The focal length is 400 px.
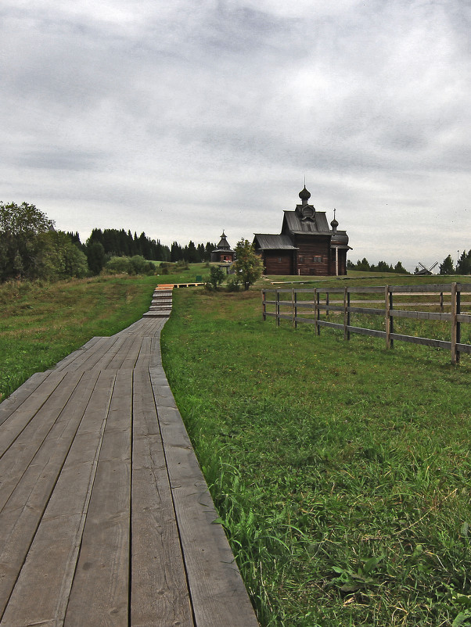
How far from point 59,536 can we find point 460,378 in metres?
6.30

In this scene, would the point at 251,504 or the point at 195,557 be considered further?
the point at 251,504

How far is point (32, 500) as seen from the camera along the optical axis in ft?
8.65

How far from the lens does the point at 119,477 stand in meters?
2.96

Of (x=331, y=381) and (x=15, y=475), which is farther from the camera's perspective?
(x=331, y=381)

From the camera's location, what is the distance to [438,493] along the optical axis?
2.92 m

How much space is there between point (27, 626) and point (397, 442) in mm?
3281

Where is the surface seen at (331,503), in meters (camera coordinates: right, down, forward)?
(0.68, 1.35, 2.84)

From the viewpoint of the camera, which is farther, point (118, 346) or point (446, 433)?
point (118, 346)

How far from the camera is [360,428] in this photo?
434 cm

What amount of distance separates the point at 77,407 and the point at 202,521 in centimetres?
294

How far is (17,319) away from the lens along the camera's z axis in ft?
66.9

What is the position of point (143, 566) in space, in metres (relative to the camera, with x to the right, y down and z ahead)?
(-0.45, 1.25, 1.98)

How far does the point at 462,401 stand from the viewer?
5.27 meters

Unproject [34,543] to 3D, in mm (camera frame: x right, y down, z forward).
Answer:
(-1084, 1240, 2166)

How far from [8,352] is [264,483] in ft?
29.3

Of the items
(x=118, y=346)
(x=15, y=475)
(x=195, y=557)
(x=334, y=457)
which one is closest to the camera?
(x=195, y=557)

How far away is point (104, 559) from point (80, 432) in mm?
2076

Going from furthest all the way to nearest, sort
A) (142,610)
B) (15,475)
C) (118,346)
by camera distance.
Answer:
1. (118,346)
2. (15,475)
3. (142,610)

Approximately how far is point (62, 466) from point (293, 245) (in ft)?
175

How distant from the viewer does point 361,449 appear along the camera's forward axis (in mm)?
3777

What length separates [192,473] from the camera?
299 centimetres

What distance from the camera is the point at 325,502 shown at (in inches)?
113
